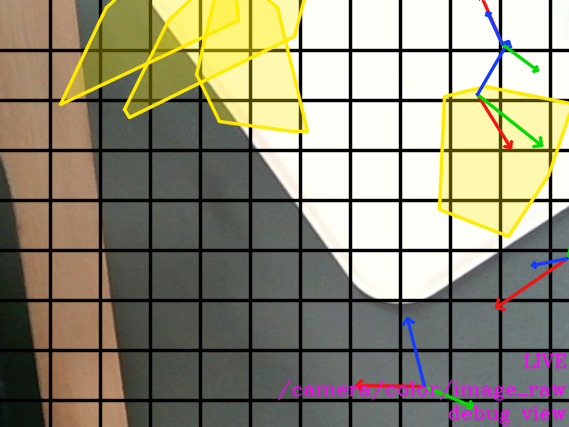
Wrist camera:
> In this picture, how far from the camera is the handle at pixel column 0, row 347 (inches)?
Roughly 4.4 inches from the viewpoint.
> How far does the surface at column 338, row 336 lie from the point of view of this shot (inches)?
About 14.7 inches.
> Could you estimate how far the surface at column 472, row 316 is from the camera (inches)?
That's 14.0 inches.
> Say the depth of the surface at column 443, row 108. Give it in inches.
It's about 13.8 inches away.
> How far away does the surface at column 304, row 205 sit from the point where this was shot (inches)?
14.6 inches or so.
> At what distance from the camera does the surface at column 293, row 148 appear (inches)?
14.6 inches, roughly.
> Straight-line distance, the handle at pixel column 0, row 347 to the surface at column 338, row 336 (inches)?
I'd say 11.1 inches.
